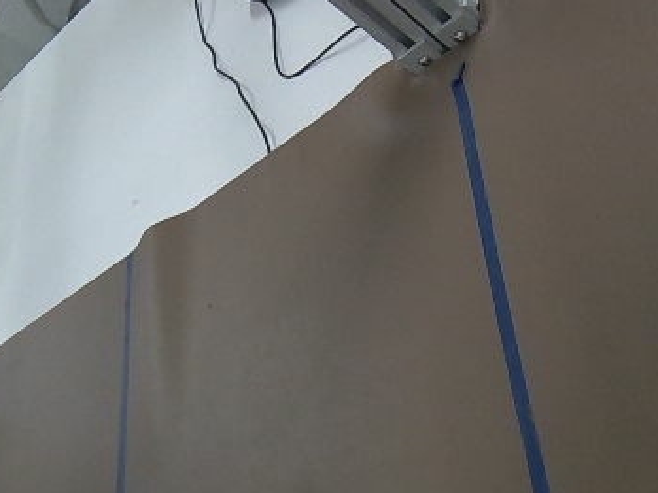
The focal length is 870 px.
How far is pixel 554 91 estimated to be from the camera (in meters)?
0.561

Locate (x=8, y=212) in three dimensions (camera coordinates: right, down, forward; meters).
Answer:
(-0.496, -0.050, 1.416)

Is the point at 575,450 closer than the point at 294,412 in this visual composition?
Yes

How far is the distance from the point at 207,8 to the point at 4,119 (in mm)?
557

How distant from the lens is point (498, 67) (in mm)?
607

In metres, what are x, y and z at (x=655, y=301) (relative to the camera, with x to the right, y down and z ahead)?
(0.174, 0.029, 0.455)

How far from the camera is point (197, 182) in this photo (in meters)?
1.048

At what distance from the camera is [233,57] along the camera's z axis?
3.597 feet

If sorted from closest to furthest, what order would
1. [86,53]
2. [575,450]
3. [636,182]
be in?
[575,450]
[636,182]
[86,53]

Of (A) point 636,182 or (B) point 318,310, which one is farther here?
(B) point 318,310

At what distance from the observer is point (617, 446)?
0.438 metres

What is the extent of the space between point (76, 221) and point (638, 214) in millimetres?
913

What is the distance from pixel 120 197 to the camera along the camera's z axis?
1173mm

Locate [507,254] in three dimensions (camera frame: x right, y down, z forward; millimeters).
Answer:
(111, 5, 540)

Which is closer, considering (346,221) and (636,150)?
(636,150)

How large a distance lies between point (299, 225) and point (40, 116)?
89.7cm

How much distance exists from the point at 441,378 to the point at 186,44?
2.568 feet

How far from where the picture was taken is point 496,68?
1.993 feet

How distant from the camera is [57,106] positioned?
1.430 m

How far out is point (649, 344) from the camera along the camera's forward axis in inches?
17.61

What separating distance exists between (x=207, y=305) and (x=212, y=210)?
3.65 inches

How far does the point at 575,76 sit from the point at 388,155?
15.6 cm

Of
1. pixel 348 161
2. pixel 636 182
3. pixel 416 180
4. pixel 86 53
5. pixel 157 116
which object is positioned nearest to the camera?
pixel 636 182
